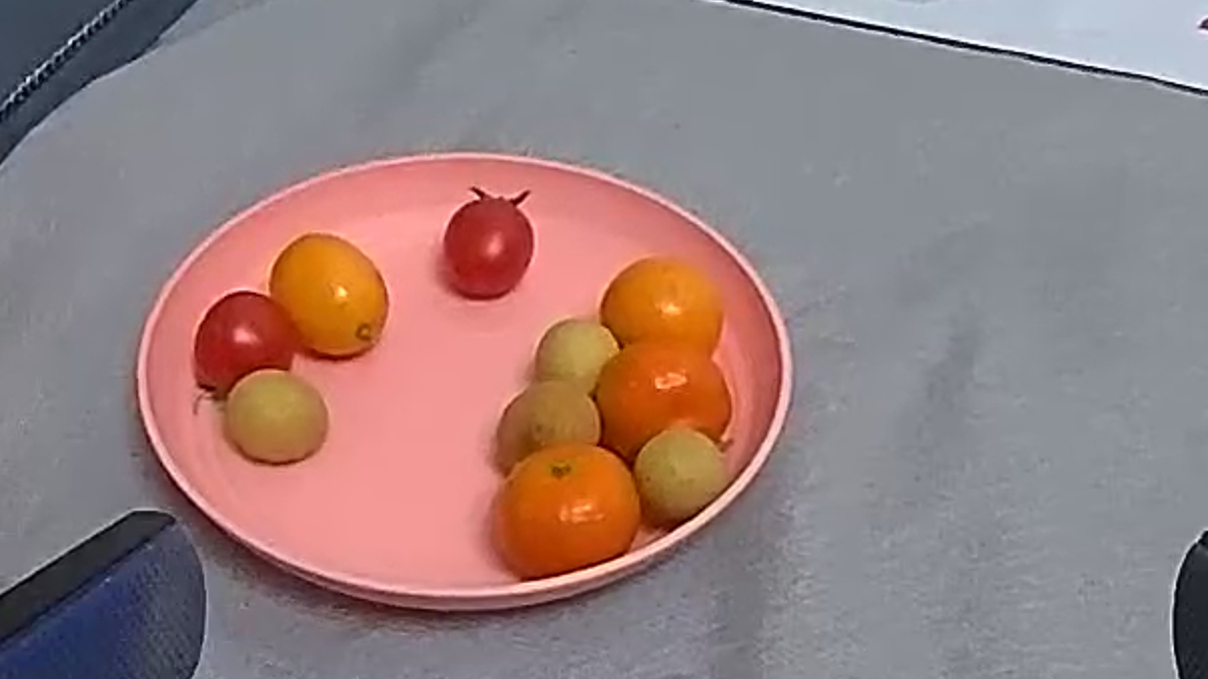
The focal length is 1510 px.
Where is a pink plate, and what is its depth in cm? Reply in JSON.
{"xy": [387, 517], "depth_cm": 42.1}
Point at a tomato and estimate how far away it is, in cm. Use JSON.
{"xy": [487, 245], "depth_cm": 49.5}
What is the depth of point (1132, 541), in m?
0.429
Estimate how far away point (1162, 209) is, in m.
0.569
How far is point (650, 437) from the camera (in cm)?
41.7
